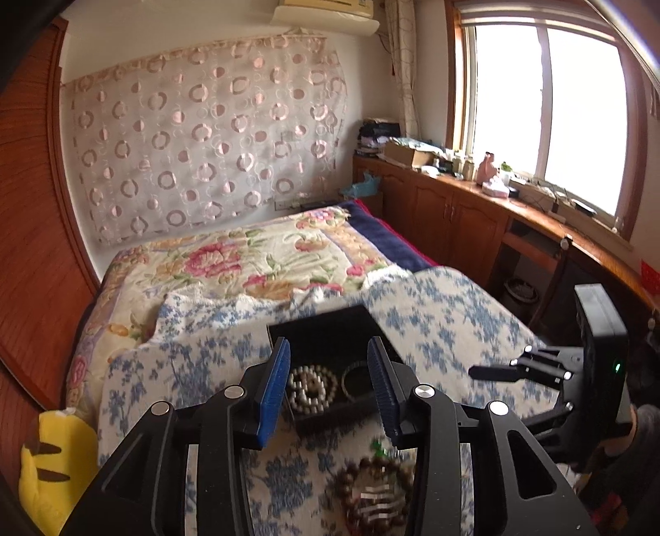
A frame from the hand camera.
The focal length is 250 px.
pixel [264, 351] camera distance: 0.33 meters
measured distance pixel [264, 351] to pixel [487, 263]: 1.37 meters
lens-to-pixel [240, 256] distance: 1.09 meters
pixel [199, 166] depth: 1.60 meters
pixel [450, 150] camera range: 1.61 meters
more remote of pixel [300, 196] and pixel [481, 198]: pixel [300, 196]
